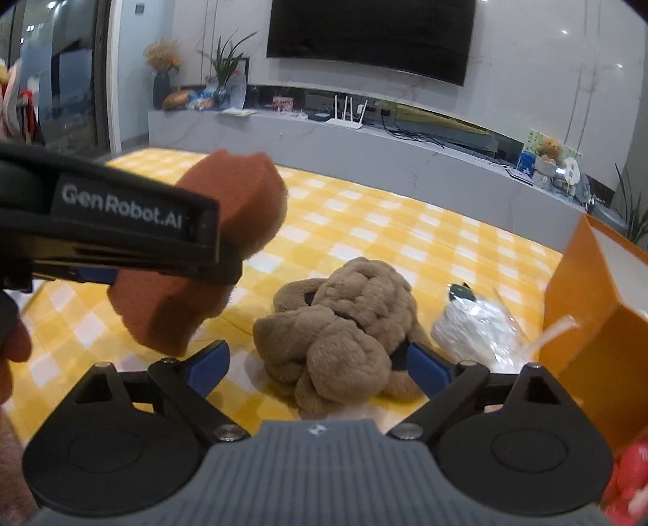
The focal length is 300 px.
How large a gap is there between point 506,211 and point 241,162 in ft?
5.257

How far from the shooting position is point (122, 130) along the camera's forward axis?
6.354 feet

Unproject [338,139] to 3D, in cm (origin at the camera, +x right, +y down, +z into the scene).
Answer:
(9.5, -72.2, 154.2)

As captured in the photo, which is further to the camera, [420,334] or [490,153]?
[490,153]

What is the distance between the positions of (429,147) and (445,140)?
0.217m

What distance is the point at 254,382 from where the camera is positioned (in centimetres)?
18.5

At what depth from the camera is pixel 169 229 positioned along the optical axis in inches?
3.11

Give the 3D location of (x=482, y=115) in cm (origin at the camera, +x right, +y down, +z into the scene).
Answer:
(89.6, -87.1, 134.5)

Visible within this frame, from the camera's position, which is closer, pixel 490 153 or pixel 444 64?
pixel 444 64

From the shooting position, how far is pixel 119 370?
0.550 feet

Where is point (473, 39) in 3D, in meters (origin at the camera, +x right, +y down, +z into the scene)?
(0.818, -1.251, 1.110)

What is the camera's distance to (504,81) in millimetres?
1171

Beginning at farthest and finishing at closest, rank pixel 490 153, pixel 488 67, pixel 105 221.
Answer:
pixel 490 153 → pixel 488 67 → pixel 105 221

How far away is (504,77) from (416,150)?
0.705 meters

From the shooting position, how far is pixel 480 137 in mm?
1436

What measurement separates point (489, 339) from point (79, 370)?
278mm

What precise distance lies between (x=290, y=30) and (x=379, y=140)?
2.979ft

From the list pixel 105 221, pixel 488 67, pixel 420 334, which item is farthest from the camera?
pixel 488 67

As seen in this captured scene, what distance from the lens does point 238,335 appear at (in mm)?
214

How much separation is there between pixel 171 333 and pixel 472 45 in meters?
1.831

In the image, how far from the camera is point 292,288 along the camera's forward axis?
22.8cm

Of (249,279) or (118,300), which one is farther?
(249,279)

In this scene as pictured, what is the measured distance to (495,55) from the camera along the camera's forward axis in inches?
43.60
